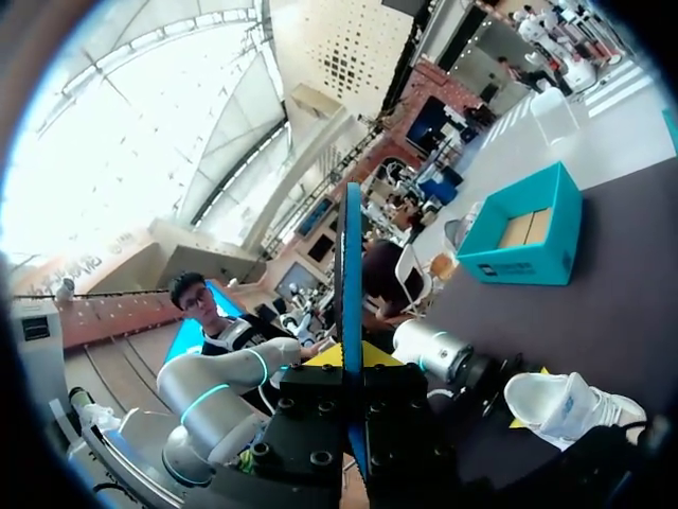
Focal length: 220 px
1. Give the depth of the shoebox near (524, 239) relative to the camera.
563 mm
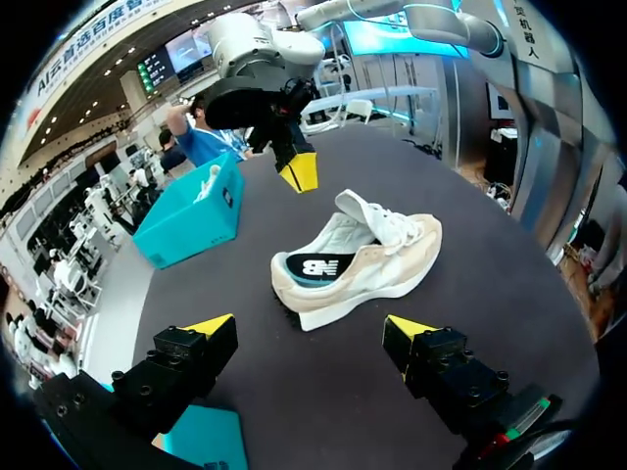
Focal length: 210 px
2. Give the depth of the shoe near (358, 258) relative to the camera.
236 mm
